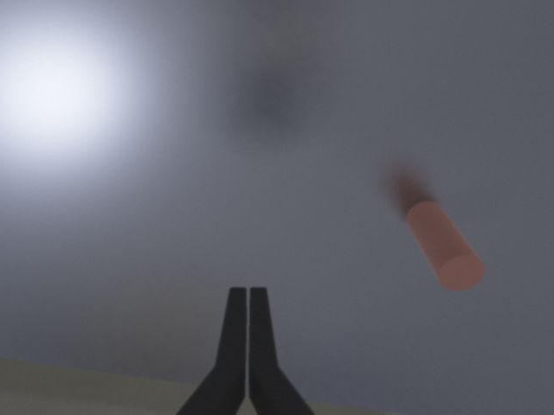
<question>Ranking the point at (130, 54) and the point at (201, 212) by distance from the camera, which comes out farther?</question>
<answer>The point at (201, 212) lies farther out.</answer>
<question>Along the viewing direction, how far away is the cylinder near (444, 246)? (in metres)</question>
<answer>It's roughly 0.170 m from the lens.</answer>
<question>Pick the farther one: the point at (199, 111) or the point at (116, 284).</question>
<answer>The point at (116, 284) is farther.</answer>
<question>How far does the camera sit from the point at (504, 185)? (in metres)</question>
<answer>Roughly 0.198 m.</answer>
